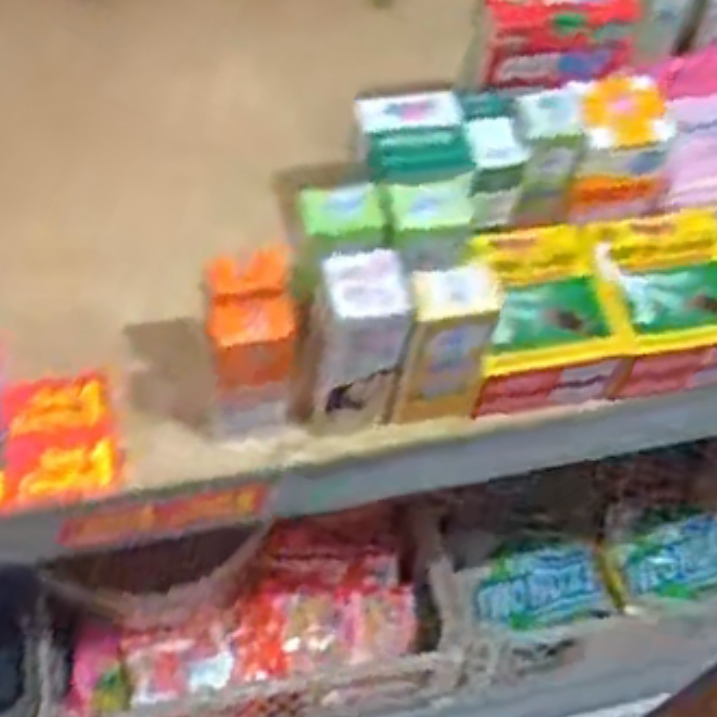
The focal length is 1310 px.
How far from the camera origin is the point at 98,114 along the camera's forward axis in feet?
3.005

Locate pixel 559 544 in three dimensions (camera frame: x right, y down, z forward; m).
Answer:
(0.221, 0.204, 1.436)

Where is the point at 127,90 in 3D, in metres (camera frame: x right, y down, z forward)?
(-0.164, -0.190, 0.925)

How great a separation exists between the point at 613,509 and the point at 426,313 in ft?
2.808

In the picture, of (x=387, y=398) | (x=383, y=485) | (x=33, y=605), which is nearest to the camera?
(x=387, y=398)

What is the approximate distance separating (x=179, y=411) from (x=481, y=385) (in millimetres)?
172

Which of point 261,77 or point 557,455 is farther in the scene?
point 261,77

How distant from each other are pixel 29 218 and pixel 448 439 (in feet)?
1.120

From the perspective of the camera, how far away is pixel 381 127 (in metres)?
0.753

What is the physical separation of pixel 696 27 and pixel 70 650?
32.03 inches

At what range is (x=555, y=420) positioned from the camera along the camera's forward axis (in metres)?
0.787

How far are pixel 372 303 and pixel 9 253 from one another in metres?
0.358

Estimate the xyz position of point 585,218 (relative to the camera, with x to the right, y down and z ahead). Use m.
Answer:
(0.134, -0.083, 0.775)

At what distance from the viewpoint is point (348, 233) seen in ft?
2.219

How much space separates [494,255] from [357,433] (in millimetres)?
130

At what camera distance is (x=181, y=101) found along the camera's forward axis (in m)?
0.945

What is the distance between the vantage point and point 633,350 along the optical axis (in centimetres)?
74.3

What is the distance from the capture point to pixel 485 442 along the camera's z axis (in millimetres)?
790

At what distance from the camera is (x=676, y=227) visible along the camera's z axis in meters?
0.796

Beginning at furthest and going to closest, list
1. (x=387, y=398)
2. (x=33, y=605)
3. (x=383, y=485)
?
(x=33, y=605), (x=383, y=485), (x=387, y=398)

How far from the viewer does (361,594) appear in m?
1.330

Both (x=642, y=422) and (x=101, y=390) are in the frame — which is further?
(x=642, y=422)

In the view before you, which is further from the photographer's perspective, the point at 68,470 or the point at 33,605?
the point at 33,605
